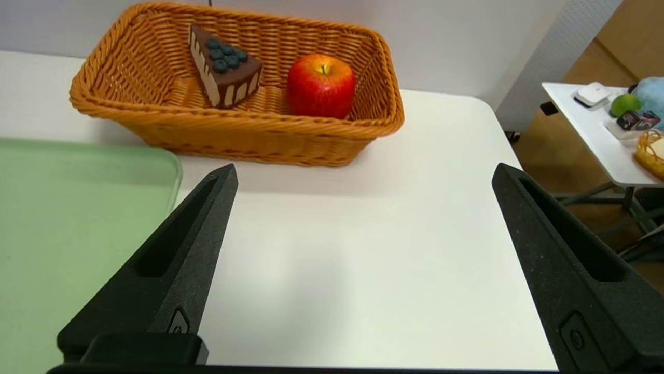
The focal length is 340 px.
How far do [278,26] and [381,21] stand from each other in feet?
0.43

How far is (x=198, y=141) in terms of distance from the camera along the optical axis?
334mm

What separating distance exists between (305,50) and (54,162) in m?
0.30

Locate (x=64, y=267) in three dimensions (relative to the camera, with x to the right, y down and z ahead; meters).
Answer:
(-0.219, 0.061, 0.271)

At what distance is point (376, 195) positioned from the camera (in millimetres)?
373

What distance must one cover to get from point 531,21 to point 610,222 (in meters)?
1.49

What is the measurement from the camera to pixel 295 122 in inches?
11.60

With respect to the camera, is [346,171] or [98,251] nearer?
[98,251]

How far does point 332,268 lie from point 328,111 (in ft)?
0.53

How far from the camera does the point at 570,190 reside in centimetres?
159.5

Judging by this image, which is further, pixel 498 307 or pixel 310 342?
pixel 498 307

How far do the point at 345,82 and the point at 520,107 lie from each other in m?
1.38

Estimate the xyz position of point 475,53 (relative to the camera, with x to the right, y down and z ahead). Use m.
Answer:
(0.197, -0.194, 0.472)

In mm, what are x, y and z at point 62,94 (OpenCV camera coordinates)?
(-325, -115, 399)

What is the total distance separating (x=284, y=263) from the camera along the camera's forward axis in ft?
1.00

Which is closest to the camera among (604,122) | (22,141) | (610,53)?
(22,141)

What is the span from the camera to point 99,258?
11.01 inches

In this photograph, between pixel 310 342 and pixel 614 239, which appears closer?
pixel 310 342

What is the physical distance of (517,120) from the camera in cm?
153.0

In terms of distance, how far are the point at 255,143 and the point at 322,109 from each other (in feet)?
0.26

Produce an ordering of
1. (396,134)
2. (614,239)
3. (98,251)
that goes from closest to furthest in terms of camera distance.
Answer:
1. (98,251)
2. (396,134)
3. (614,239)

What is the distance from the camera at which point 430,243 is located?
34.3cm

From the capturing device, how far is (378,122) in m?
0.31
